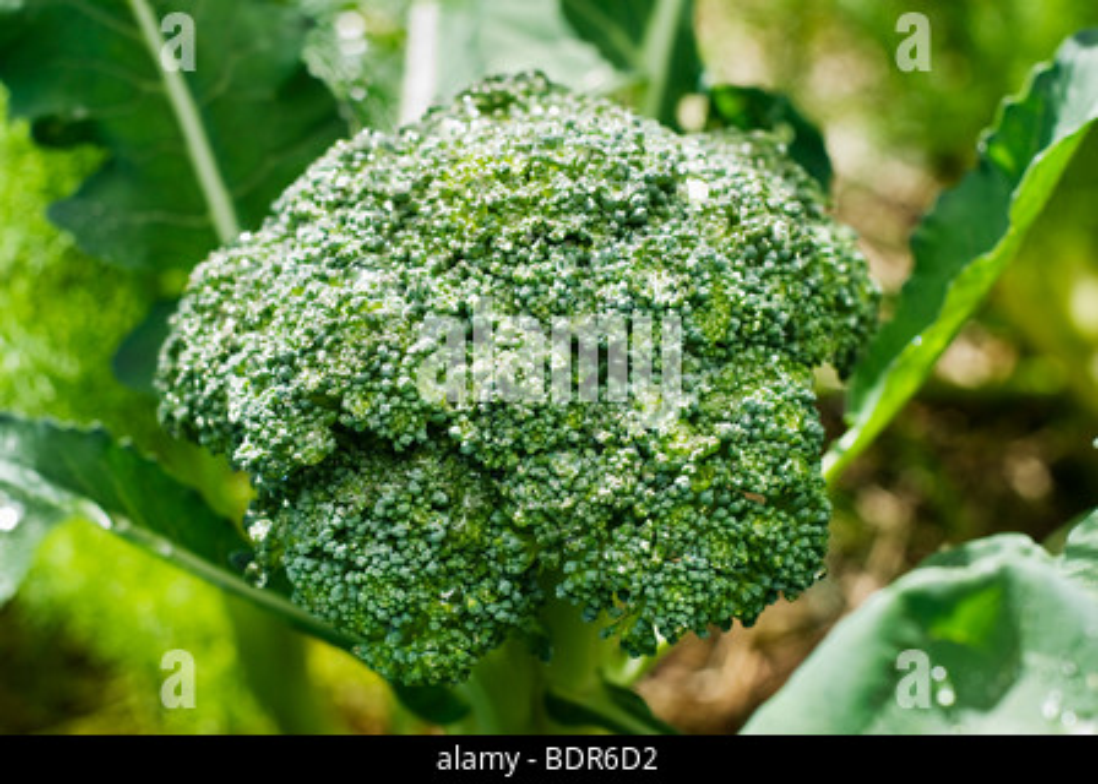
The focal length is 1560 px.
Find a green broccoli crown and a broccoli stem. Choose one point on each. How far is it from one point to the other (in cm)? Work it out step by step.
Green broccoli crown: at (491, 456), depth ≈ 30.6 cm
Broccoli stem: at (555, 679), depth ≈ 34.9 cm
Offset across the image ≈ 5.3 cm
Depth offset = 34.9 − 30.6 = 4.3 cm
Straight-line distance = √(offset across the image² + depth offset²) = √(5.3² + 4.3²) = 6.8 cm
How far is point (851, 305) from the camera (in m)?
0.339
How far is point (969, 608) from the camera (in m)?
0.264
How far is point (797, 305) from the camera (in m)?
0.329
